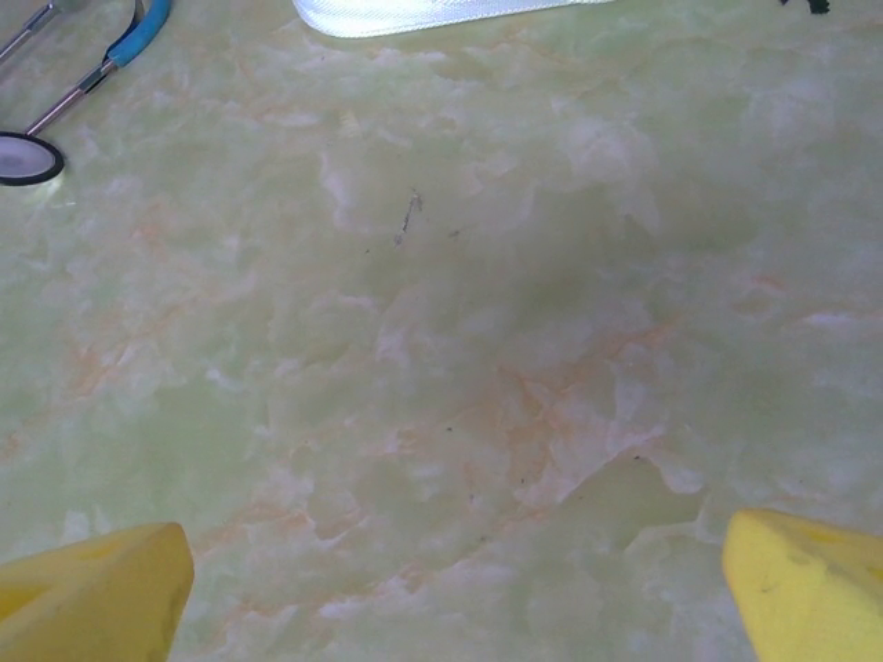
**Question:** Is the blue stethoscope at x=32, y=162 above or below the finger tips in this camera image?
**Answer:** The blue stethoscope at x=32, y=162 appears above the finger tips in the camera image.

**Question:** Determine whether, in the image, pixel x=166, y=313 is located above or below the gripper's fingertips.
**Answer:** Pixel x=166, y=313 appears above the gripper's fingertips in the image.

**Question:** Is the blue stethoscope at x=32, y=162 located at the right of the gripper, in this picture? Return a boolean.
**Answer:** False

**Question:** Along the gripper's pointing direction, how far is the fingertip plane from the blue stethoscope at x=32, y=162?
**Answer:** Looks like 0.221 metres.

